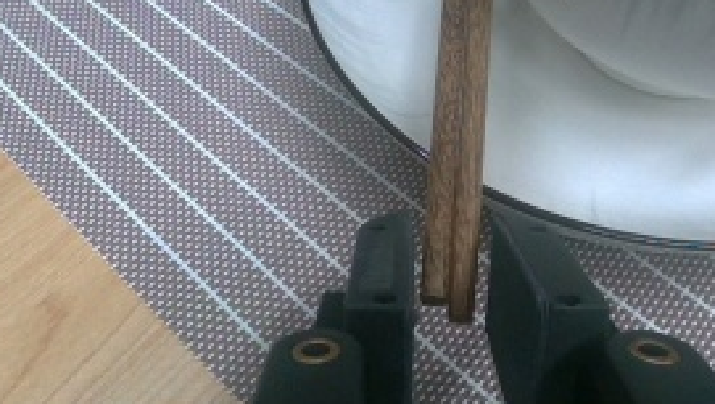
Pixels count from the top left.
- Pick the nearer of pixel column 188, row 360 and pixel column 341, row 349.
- The nearer one is pixel column 341, row 349.
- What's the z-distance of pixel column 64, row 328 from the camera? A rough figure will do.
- 14 cm.
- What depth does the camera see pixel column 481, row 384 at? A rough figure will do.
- About 12 cm from the camera.
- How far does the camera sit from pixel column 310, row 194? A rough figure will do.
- About 15 cm.
